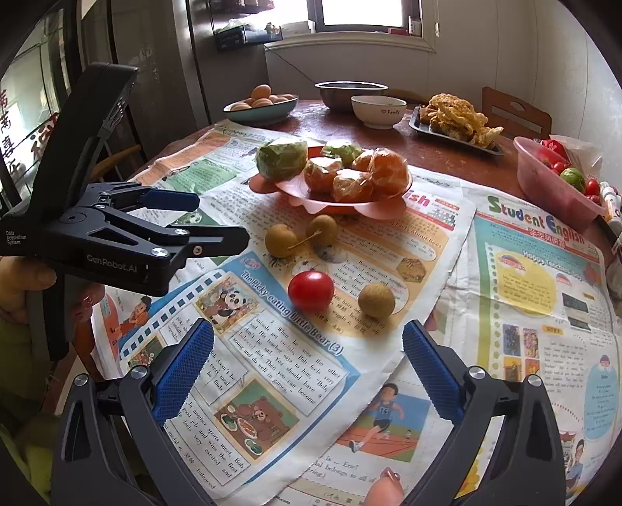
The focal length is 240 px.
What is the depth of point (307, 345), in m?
0.145
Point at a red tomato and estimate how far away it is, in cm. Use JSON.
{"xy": [311, 289], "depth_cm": 14.7}
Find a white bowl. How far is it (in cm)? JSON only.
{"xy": [379, 111], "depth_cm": 37.1}
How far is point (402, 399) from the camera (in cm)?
11.5
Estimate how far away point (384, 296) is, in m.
0.142
